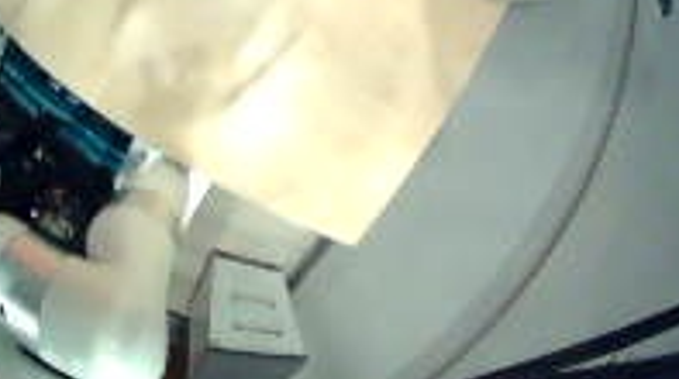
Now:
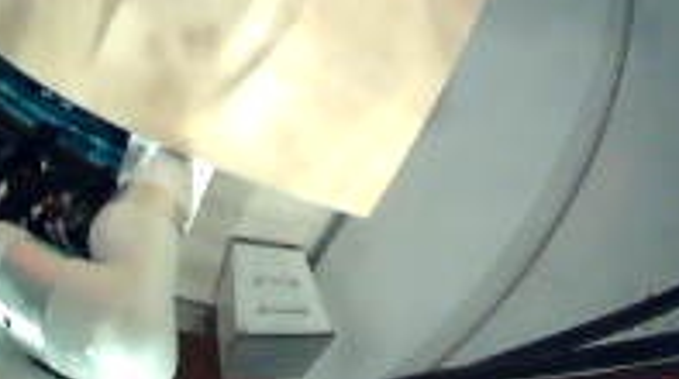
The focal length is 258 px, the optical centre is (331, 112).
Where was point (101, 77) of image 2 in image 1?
[113, 80]
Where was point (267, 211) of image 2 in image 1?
[250, 230]
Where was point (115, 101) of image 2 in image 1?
[122, 105]
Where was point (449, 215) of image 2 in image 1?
[433, 250]
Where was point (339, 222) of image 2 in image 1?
[322, 247]
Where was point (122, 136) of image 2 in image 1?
[124, 139]
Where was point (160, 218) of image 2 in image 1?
[157, 225]
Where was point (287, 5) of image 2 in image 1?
[300, 36]
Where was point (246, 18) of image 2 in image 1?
[259, 44]
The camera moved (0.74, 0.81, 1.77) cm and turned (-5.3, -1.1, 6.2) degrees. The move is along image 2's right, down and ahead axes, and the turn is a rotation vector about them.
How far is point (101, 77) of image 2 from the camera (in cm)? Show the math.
In image 1: (113, 80)
Lens distortion: too large to triangulate
Estimated depth ~ 26.6 cm
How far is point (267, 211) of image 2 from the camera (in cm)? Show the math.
In image 1: (250, 230)
Lens distortion: too large to triangulate
Estimated depth ~ 123.6 cm
